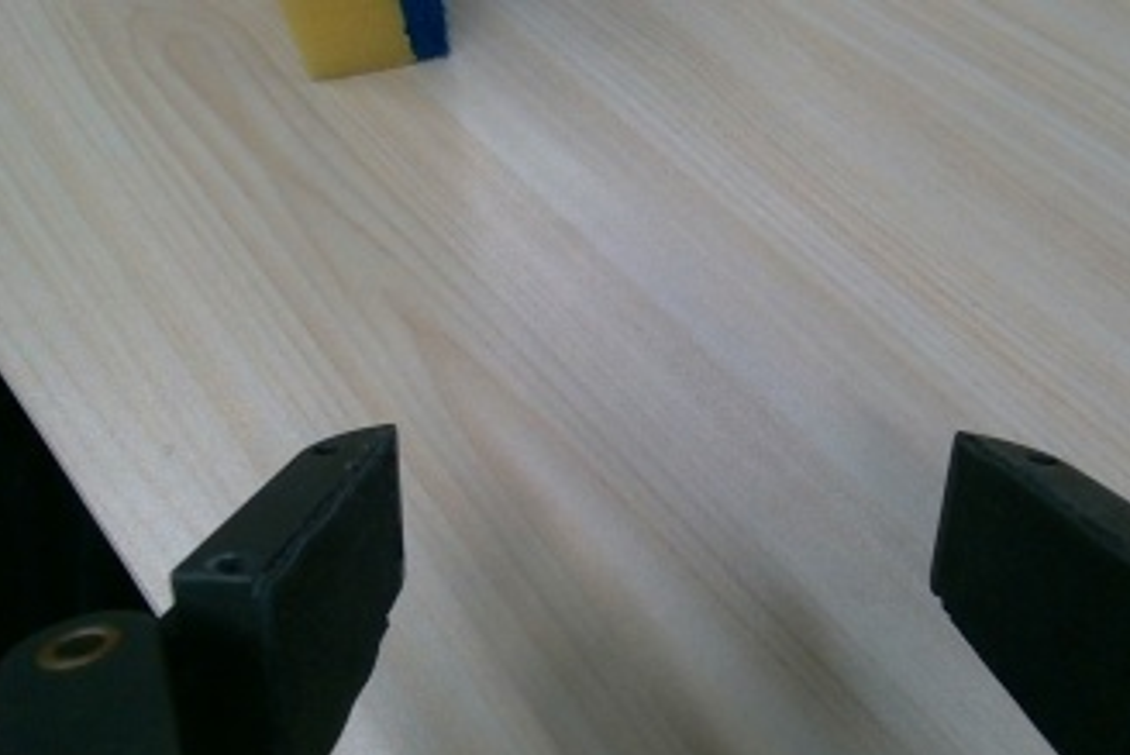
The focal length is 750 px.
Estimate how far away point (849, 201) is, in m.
0.16
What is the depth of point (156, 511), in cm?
13.7
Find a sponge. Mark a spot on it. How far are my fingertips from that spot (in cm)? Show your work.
Where the fingertips would meet: at (653, 470), depth ≈ 11.2 cm
Sponge: at (360, 46), depth ≈ 16.8 cm
Forward = object depth − fingertip depth = 16.8 − 11.2 = 5.6 cm
Right of the fingertips ≈ -6.2 cm
Down from the fingertips ≈ -9.2 cm
Straight-line distance = √(forward² + right² + down²) = √(5.6² + (-6.2)² + (-9.2)²) = 12.4 cm
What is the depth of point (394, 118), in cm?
17.0
